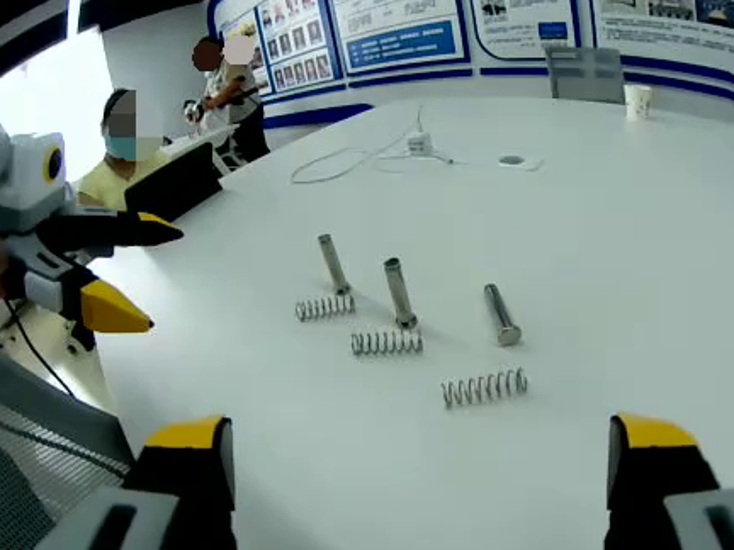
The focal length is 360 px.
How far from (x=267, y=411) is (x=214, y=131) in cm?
242.7

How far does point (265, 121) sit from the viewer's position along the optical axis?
158.88 inches

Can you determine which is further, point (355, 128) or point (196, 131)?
point (196, 131)

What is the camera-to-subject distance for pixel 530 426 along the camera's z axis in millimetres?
176

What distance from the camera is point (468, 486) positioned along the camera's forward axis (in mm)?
160

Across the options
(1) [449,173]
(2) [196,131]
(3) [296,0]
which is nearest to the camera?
(1) [449,173]

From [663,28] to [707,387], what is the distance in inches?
83.03

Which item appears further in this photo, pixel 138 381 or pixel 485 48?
pixel 485 48

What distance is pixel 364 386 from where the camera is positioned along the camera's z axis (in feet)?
0.775

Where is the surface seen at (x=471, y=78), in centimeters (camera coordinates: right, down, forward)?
(67.5, -133.8, 209.3)

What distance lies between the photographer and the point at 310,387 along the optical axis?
24.6 centimetres

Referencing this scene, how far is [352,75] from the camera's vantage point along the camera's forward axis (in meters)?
2.755

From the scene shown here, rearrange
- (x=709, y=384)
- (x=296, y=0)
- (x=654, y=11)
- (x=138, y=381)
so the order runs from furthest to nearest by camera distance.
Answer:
(x=296, y=0) → (x=654, y=11) → (x=138, y=381) → (x=709, y=384)

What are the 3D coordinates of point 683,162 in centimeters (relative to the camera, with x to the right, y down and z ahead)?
(50.3, -17.9, 38.4)

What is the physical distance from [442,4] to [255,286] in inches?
94.94

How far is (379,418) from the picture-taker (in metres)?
0.212

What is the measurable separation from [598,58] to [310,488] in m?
2.058

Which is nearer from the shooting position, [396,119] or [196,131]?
[396,119]

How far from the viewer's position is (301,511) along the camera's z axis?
0.169 m

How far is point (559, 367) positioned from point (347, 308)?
17.9 centimetres

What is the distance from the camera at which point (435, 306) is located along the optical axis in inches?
11.14

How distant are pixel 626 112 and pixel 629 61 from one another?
1.273 metres

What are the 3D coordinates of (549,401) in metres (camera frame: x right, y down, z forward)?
(0.106, 0.078, 0.185)
